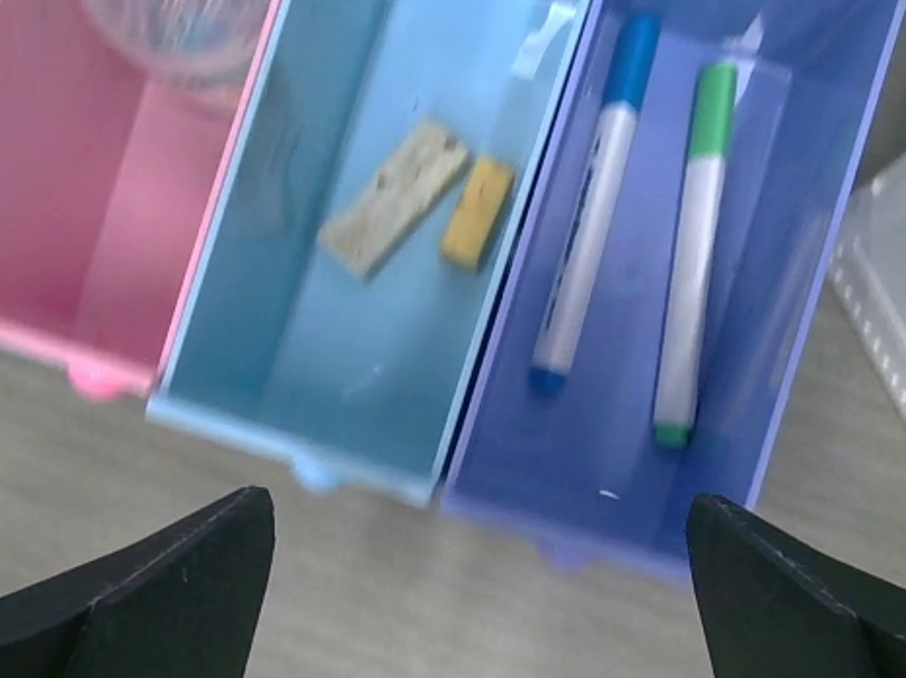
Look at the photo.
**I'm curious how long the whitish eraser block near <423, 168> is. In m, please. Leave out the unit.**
0.055

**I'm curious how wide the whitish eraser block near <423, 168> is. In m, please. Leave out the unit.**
0.020

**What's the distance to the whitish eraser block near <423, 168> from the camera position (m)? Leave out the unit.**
0.245

